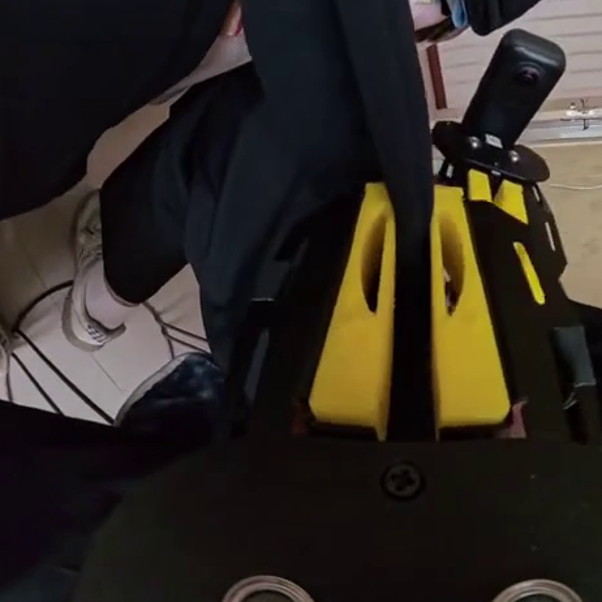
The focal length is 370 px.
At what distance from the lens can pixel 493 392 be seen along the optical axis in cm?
6.5

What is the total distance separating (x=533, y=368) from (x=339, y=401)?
38 mm

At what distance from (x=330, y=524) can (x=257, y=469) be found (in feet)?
0.047

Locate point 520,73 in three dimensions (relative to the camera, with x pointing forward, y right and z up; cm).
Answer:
(16.2, 12.5, 13.1)

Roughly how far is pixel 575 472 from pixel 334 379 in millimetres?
46

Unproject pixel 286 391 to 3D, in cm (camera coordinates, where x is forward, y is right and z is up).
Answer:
(7.5, -0.3, -1.8)

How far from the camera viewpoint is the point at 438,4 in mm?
557

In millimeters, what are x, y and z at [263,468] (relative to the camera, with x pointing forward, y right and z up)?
(61, -7, -27)

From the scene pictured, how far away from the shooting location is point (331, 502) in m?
0.055

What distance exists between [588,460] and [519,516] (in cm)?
1.5

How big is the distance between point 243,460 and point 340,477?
0.016m

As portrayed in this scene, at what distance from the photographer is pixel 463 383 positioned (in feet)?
0.222

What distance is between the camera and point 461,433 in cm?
6.5

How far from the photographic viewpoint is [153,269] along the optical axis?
579 mm

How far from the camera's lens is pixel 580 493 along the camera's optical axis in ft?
0.145

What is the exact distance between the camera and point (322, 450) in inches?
2.38

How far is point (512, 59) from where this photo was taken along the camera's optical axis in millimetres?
157
